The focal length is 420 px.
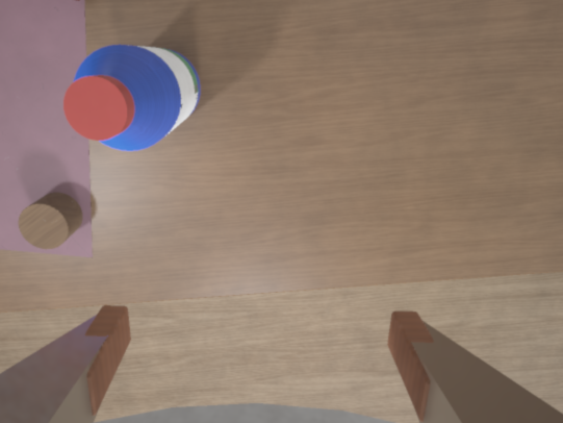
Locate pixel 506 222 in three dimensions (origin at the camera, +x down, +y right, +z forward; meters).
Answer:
(0.010, 0.204, 0.395)

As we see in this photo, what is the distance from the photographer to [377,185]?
376 mm

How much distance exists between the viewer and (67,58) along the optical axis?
32.5 centimetres

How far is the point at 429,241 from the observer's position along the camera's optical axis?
0.40m

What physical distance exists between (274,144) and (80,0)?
185 millimetres

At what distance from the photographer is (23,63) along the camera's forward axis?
0.33m

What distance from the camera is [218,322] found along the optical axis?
1277 millimetres

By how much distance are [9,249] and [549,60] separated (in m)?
0.49

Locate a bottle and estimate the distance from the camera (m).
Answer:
[131, 95], 0.206 m

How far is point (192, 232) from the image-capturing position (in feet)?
1.25

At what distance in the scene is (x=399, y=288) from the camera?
49.84 inches

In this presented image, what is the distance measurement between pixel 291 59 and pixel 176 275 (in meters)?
0.22

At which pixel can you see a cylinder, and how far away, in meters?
(50,220), 0.338 meters

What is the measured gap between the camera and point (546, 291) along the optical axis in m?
1.29

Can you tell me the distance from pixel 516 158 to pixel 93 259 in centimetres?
39.0

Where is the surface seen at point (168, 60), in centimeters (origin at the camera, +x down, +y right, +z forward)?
(-9.3, -7.0, 25.7)
